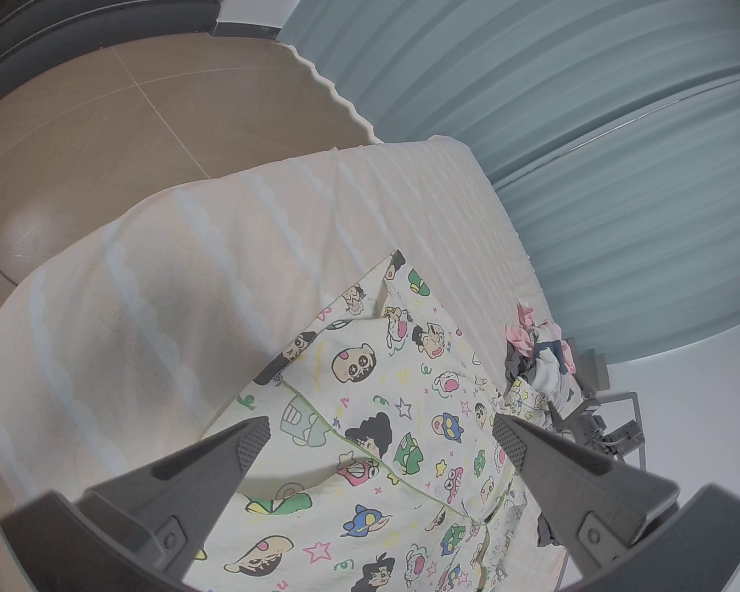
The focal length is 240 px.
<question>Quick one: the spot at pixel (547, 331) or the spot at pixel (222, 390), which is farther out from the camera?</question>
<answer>spot at pixel (547, 331)</answer>
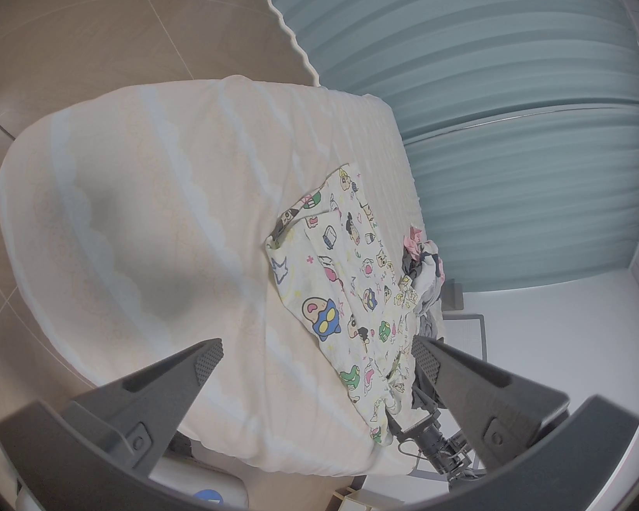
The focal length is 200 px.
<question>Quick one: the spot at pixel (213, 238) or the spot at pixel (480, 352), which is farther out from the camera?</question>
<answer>spot at pixel (480, 352)</answer>
